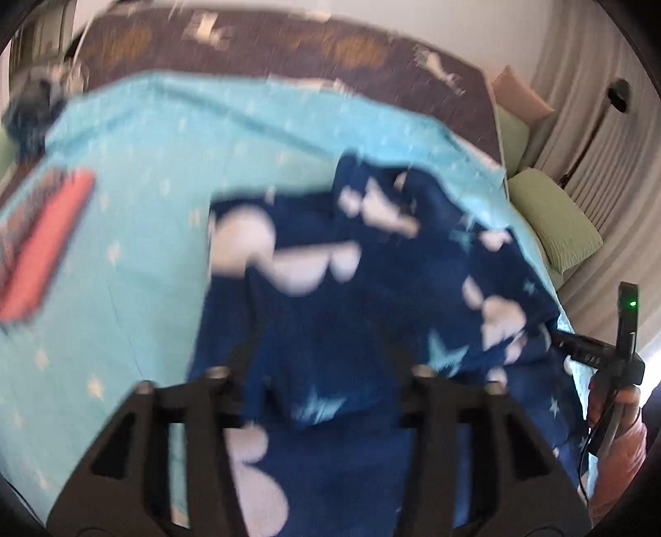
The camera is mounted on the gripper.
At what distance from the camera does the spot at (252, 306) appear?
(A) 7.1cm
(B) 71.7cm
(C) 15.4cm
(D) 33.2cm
C
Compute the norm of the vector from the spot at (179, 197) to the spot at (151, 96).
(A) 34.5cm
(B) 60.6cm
B
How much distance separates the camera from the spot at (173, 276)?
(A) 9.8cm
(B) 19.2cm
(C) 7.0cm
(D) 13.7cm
B
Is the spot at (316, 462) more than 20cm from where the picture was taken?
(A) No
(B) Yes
A
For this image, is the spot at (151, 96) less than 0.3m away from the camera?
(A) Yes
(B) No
B
